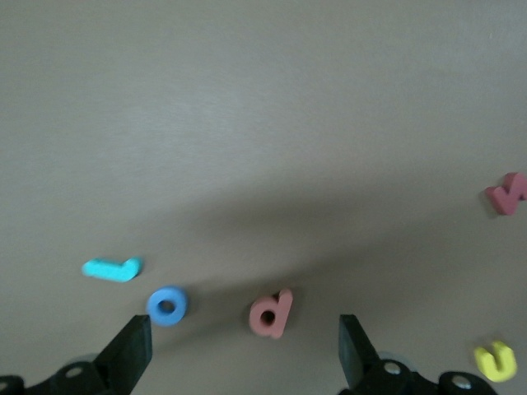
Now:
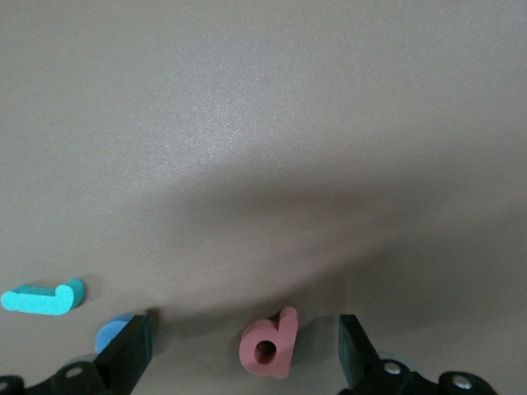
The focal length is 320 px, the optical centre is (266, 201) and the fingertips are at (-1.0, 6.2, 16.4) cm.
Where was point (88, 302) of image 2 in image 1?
[145, 273]
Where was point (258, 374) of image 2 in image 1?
[260, 334]
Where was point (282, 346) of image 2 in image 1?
[280, 315]
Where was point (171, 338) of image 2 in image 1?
[201, 305]
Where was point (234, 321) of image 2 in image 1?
[247, 295]
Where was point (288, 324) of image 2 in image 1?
[285, 300]
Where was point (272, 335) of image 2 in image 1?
[273, 307]
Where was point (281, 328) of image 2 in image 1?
[280, 302]
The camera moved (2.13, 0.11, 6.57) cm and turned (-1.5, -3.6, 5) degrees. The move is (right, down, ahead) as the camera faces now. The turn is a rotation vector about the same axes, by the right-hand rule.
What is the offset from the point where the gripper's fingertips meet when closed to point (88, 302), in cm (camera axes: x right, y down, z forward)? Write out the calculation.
Match in image 1: (145, 273)
Lens distortion: small
With the camera's turn undone = (145, 273) rotated by (1.5, 3.6, -5) degrees = (174, 272)
Shift in x = 174 − 88 = 86 px
Pixels from centre = 174 − 266 = -92 px
Depth = (focal length × move right − pixels from centre × move ahead) / shift = (320 × 2.13 − (-92) × 6.57) / 86 = (681.6 − (-604.44)) / 86 = 1286.04 / 86 = 15.0 cm
Right of the camera = (x − centre x) × depth / focal length = (88 − 266) × 15.0 / 320 = -8.3 cm
Down from the camera = (y − centre y) × depth / focal length = (302 − 201) × 15.0 / 320 = 4.7 cm
Offset = (right, down, depth) − fingertips = (-8.3, 4.7, 15.0) − (-1.0, 6.2, 16.4) = (-7.3, -1.5, -1.4) cm
Would closing now pinch that exact spot? no
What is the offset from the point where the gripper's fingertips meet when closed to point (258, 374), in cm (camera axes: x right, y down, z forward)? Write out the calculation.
Match in image 1: (260, 334)
Lens distortion: small
With the camera's turn undone = (260, 334) rotated by (1.5, 3.6, -5) degrees = (291, 324)
Shift in y = 324 − 374 = -50 px
Pixels from centre = 324 − 201 = 123 px
Depth = (focal length × move down − pixels from centre × move ahead) / shift = (320 × 0.11 − 123 × 6.57) / (-50) = (35.2 − 808.11) / (-50) = -772.91 / (-50) = 15.5 cm
Right of the camera = (x − centre x) × depth / focal length = (258 − 266) × 15.5 / 320 = -0.4 cm
Down from the camera = (y − centre y) × depth / focal length = (374 − 201) × 15.5 / 320 = 8.4 cm
Offset = (right, down, depth) − fingertips = (-0.4, 8.4, 15.5) − (-1.0, 6.2, 16.4) = (0.6, 2.2, -0.9) cm
Would closing now pinch that exact spot? no
